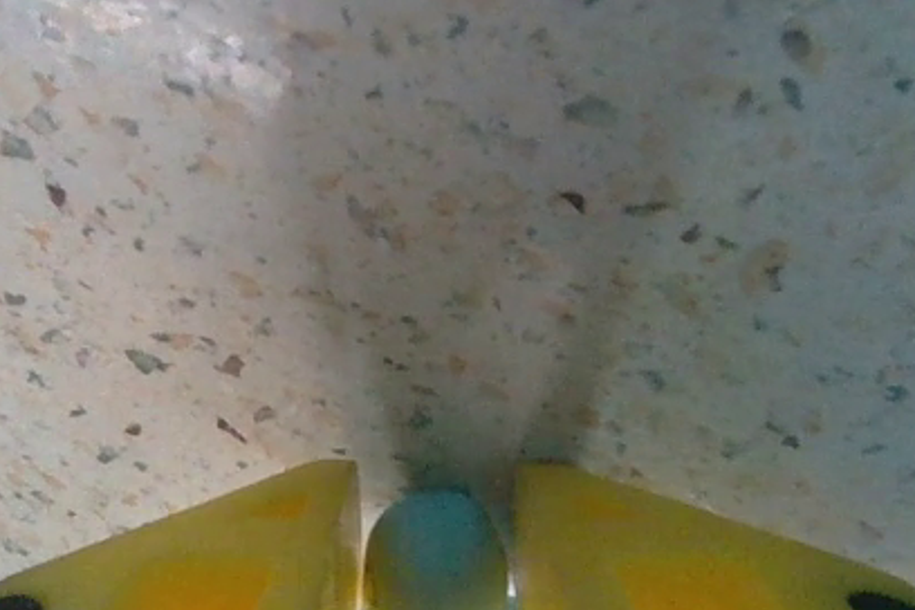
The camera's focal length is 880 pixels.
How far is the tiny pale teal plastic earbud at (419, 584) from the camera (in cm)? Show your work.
True span ~ 1.5 cm
Edges: (364, 584), (507, 584)
Span in the image = 507 - 364 = 143 px
Depth = focal length * true span / span in the image = 880 * 1.5 / 143 = 9.2 cm
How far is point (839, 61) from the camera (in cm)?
6.0
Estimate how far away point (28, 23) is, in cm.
7.1
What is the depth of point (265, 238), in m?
0.079
